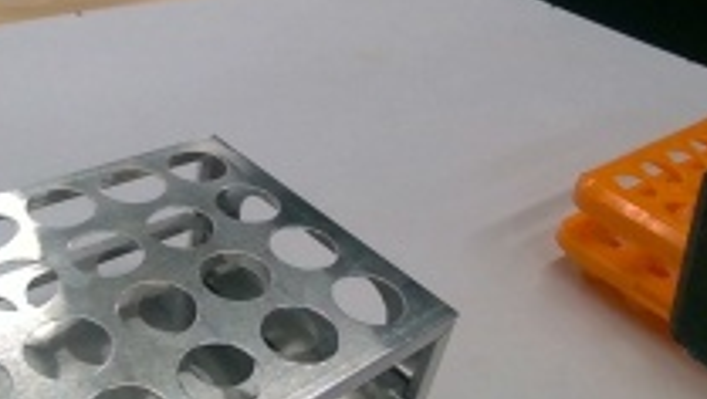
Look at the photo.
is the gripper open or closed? can't tell from this view
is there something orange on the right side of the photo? yes, there's an orange plastic rack with holes on the right.
Which would the camera see as farther away: the spot at pixel (x=140, y=62) or the spot at pixel (x=627, y=228)? spot at pixel (x=140, y=62)
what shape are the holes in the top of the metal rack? the holes in the metal rack are round.
Give me the depth of the spot at pixel (x=526, y=282). (in meters) 0.331
What's the depth to the shiny metal rack at (x=194, y=336)? (in meters) 0.160
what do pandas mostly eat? pandas mostly eat bamboo.
ok so the spot at pixel (x=262, y=346) and the spot at pixel (x=597, y=265), which one is further away from the camera in this shot spot at pixel (x=597, y=265)
